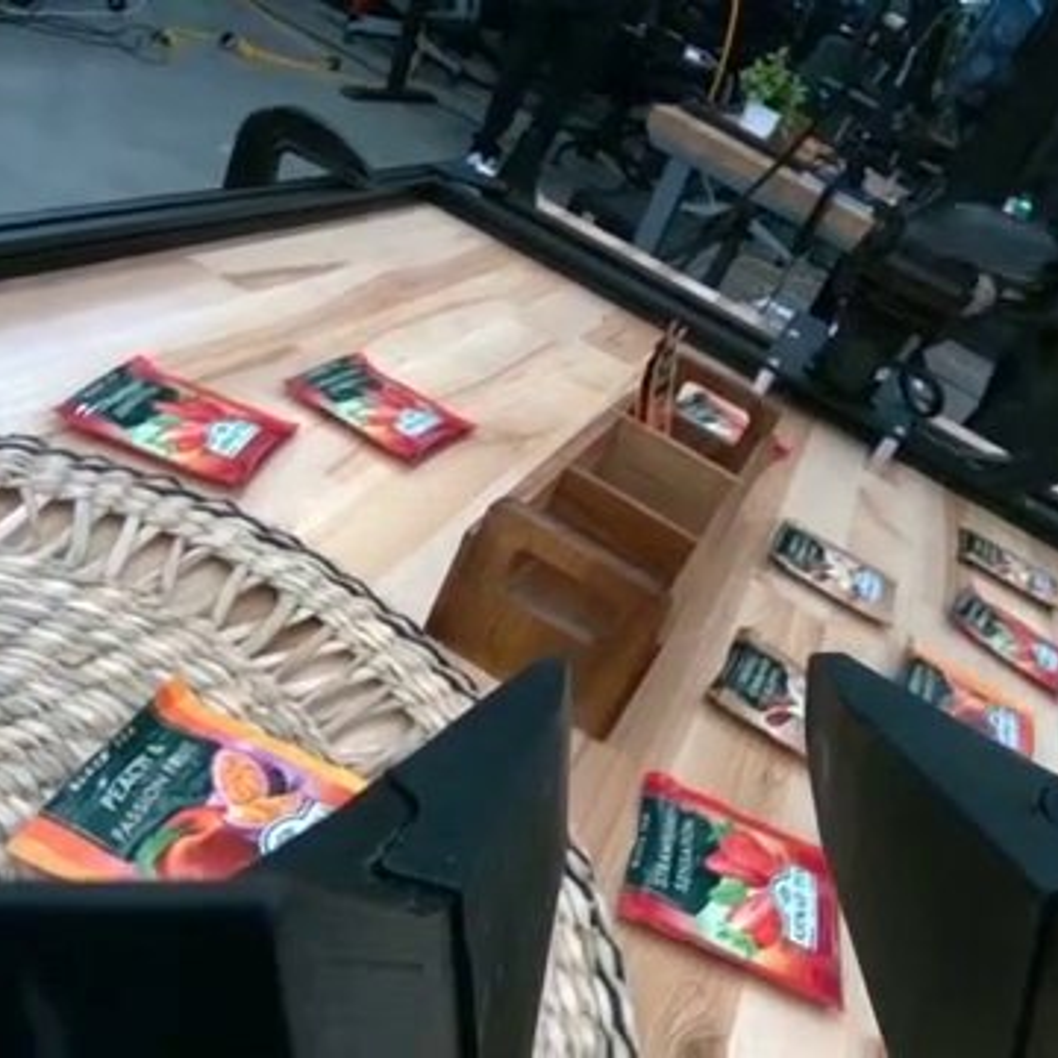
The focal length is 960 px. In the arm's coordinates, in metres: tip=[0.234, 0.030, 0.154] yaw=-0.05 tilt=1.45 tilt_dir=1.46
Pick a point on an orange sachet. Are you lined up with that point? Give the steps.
Orange sachet: pixel (180, 809)
Spot straight below the gripper: below the image
Offset right in the image ≈ -0.063 m
Offset up in the image ≈ 0.091 m
Image right, in the arm's axes = (cos(yaw), sin(yaw)) = (cos(-0.05), sin(-0.05)) = (0.999, -0.050)
Image up, in the arm's axes = (-sin(yaw), cos(yaw)) = (0.050, 0.999)
Move = offset right · image right + offset up · image up = -0.063 · (0.999, -0.050) + 0.091 · (0.050, 0.999) = (-0.058, 0.094) m
Goal = tip + move = (0.234, 0.030) + (-0.058, 0.094) = (0.176, 0.124) m
Distance to move = √((-0.058)² + 0.094²) = 0.110 m
Lined up (within 0.02 m)? 0.110 ≥ 0.02, so no
